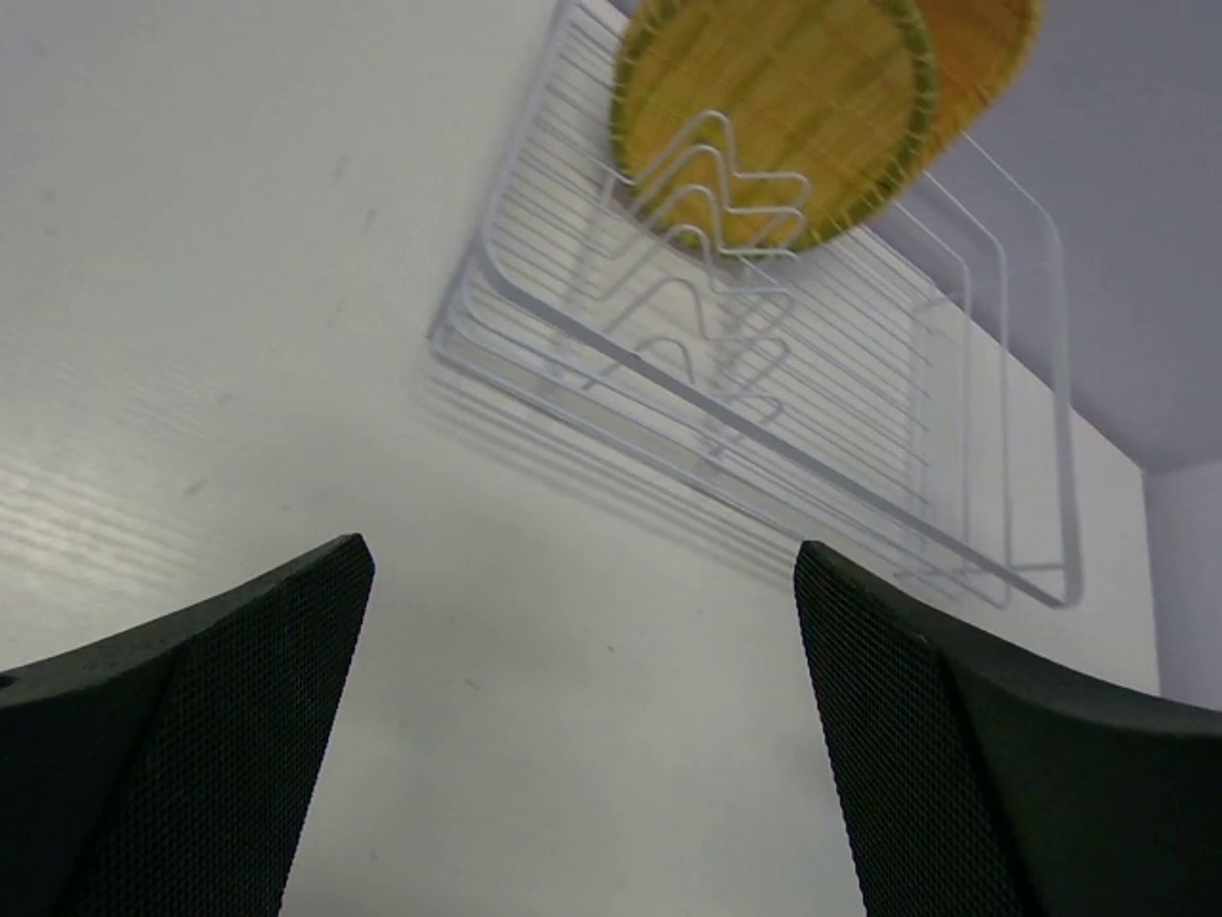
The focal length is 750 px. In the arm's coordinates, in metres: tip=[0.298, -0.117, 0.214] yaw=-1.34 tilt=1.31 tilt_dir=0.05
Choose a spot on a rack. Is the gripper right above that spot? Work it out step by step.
Rack: at (837, 390)
Where the gripper would land: (319, 651)
Gap right in the picture ≈ 0.324 m
Gap up in the picture ≈ 0.208 m
Picture right, in the arm's axes = (cos(yaw), sin(yaw)) = (cos(-1.34), sin(-1.34)) = (0.229, -0.973)
Picture up, in the arm's axes = (-sin(yaw), cos(yaw)) = (0.973, 0.229)
Move = gap right × picture right + gap up × picture up = 0.324 × (0.229, -0.973) + 0.208 × (0.973, 0.229) = (0.277, -0.268) m
Target = tip + move = (0.298, -0.117) + (0.277, -0.268) = (0.575, -0.385) m
Length of the move = √(0.277² + (-0.268)²) = 0.385 m
Lined up (within 0.02 m)? 0.385 ≥ 0.02, so no
